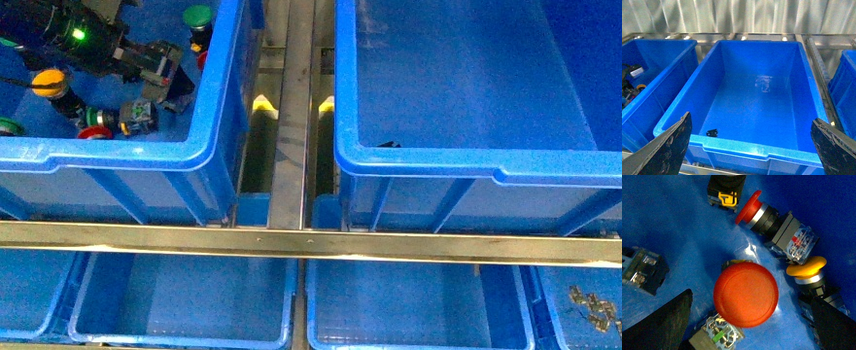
<question>55 centimeters: is the box located at 731,146 farther than that from the camera?</question>
<answer>nope</answer>
<question>70 centimeters: is pixel 661,88 farther than that from the camera?</question>
<answer>nope</answer>
<question>20 centimeters: is pixel 701,82 farther than that from the camera?</question>
<answer>yep</answer>
<question>30 centimeters: is pixel 790,123 farther than that from the camera?</question>
<answer>yep</answer>
